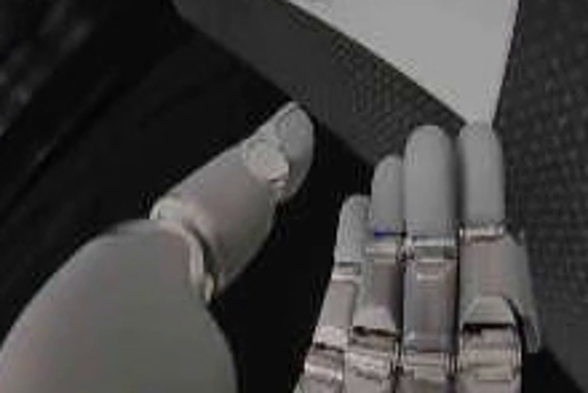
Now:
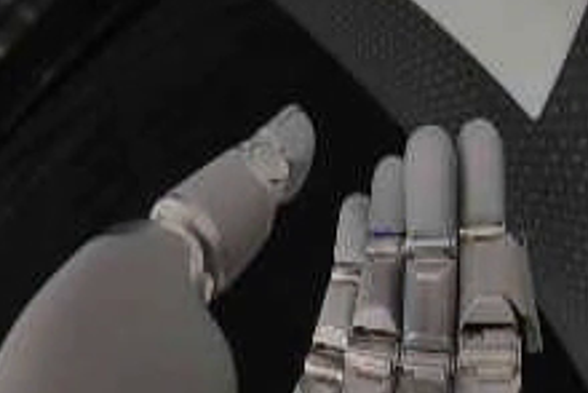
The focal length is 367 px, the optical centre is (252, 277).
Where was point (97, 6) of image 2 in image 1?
[85, 85]
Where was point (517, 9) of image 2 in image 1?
[453, 35]
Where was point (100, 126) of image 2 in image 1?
[93, 202]
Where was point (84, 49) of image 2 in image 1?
[74, 127]
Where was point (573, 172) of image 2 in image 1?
[527, 177]
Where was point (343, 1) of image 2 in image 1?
[307, 57]
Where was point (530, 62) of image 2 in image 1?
[472, 82]
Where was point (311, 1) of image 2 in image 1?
[279, 61]
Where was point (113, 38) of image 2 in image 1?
[102, 115]
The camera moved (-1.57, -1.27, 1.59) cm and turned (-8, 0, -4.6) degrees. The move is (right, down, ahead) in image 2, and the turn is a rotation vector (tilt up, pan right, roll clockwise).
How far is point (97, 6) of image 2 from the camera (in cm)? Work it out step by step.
In image 1: (85, 85)
Lens distortion: too large to triangulate
Estimated depth ~ 140.9 cm
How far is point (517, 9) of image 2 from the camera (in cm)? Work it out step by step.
In image 1: (453, 35)
Lens distortion: too large to triangulate
Estimated depth ~ 15.4 cm
